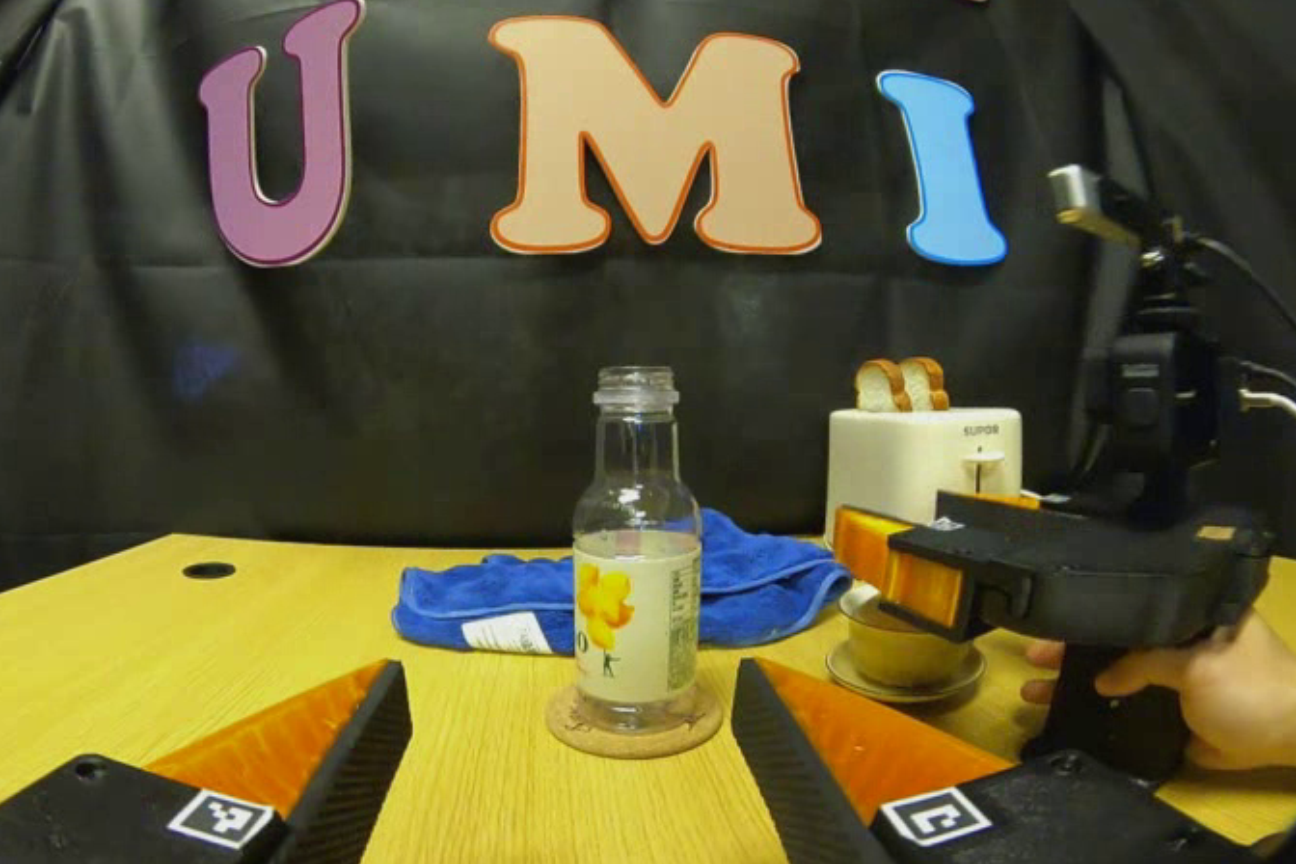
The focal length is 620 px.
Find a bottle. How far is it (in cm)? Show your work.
Position in the image: (637, 515)
Edges: (575, 551), (700, 549)
Size in the image = √((700 − 575)² + (551 − 549)²) = 125 px
Real size ≈ 5.5 cm
Depth = focal length × real size / size in the image = 620 × 5.5 / 125 = 27.3 cm
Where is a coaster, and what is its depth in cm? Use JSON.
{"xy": [602, 743], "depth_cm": 25.8}
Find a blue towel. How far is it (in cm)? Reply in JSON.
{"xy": [490, 602], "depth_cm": 42.3}
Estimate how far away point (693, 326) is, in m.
0.628
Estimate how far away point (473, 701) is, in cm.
31.3
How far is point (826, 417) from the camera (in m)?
0.640
